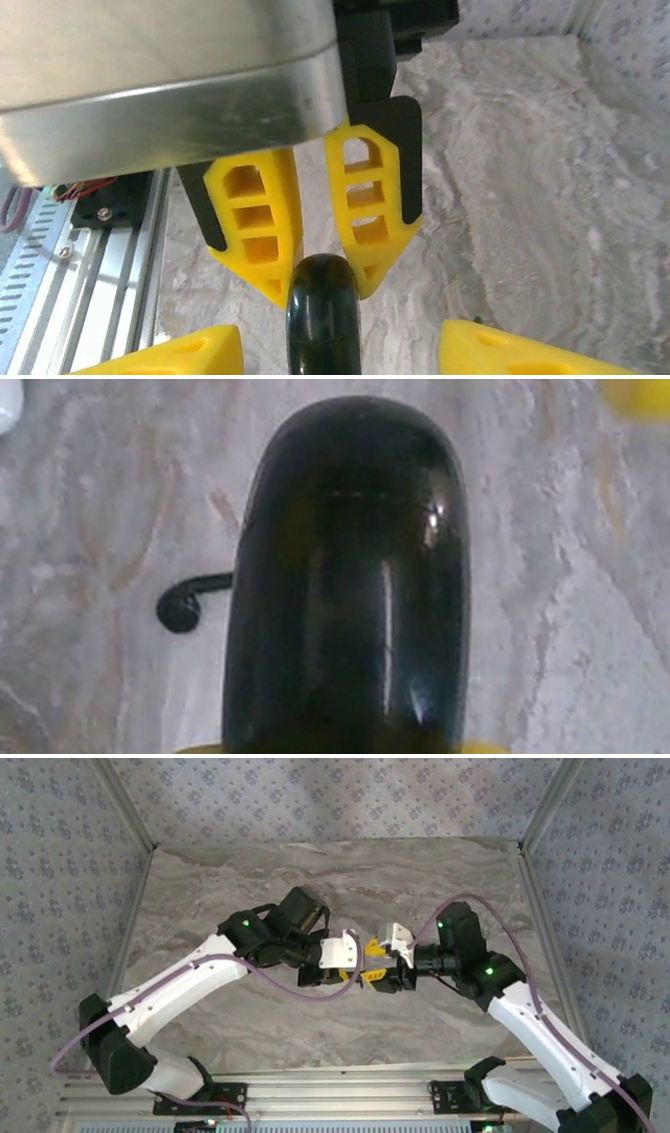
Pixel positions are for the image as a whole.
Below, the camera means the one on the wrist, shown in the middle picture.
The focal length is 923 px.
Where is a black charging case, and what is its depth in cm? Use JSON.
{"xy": [343, 628], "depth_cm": 7.3}
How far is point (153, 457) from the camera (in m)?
0.339
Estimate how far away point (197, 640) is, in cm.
32.2
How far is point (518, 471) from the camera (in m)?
0.316
